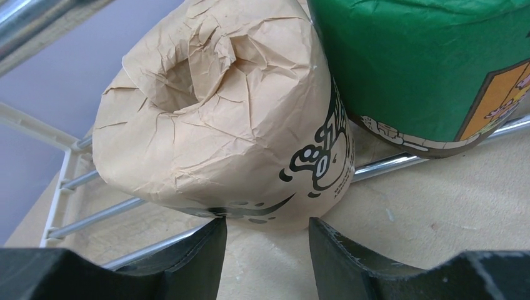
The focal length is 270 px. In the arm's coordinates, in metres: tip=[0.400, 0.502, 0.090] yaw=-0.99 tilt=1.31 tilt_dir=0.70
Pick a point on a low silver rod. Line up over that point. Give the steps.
Low silver rod: pixel (82, 225)
Where the gripper would land: (265, 220)
Offset right in the image ≈ -0.229 m
Offset up in the image ≈ 0.039 m
Image right, in the arm's axes = (cos(yaw), sin(yaw)) = (cos(-0.99), sin(-0.99)) = (0.549, -0.836)
Image up, in the arm's axes = (-sin(yaw), cos(yaw)) = (0.836, 0.549)
Move = offset right · image right + offset up · image up = -0.229 · (0.549, -0.836) + 0.039 · (0.836, 0.549) = (-0.093, 0.213) m
New position = tip + move = (0.400, 0.502) + (-0.093, 0.213) = (0.307, 0.715) m
Distance to move = √((-0.093)² + 0.213²) = 0.232 m
Lined up already (within 0.02 m)? 0.232 ≥ 0.02, so no
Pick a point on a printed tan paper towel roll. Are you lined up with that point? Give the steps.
Printed tan paper towel roll: pixel (223, 140)
Where the gripper would land: (265, 220)
Offset right in the image ≈ 0.014 m, ignoring height (the point only appears left of the landing spot because of the viewpoint)
Offset up in the image ≈ 0.007 m
Image right, in the arm's axes = (cos(yaw), sin(yaw)) = (cos(-0.99), sin(-0.99)) = (0.549, -0.836)
Image up, in the arm's axes = (-sin(yaw), cos(yaw)) = (0.836, 0.549)
Move = offset right · image right + offset up · image up = 0.014 · (0.549, -0.836) + 0.007 · (0.836, 0.549) = (0.014, -0.008) m
New position = tip + move = (0.400, 0.502) + (0.014, -0.008) = (0.414, 0.494) m
Distance to move = √(0.014² + (-0.008)²) = 0.016 m
Lined up (within 0.02 m)? 0.016 < 0.02, so yes
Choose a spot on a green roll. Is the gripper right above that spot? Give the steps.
Green roll: pixel (429, 56)
Where the gripper would land: (265, 220)
Offset right in the image ≈ 0.087 m
Offset up in the image ≈ 0.030 m
Image right, in the arm's axes = (cos(yaw), sin(yaw)) = (cos(-0.99), sin(-0.99)) = (0.549, -0.836)
Image up, in the arm's axes = (-sin(yaw), cos(yaw)) = (0.836, 0.549)
Move = offset right · image right + offset up · image up = 0.087 · (0.549, -0.836) + 0.030 · (0.836, 0.549) = (0.073, -0.056) m
New position = tip + move = (0.400, 0.502) + (0.073, -0.056) = (0.473, 0.446) m
Distance to move = √(0.073² + (-0.056)²) = 0.092 m
Lined up (within 0.02 m)? 0.092 ≥ 0.02, so no
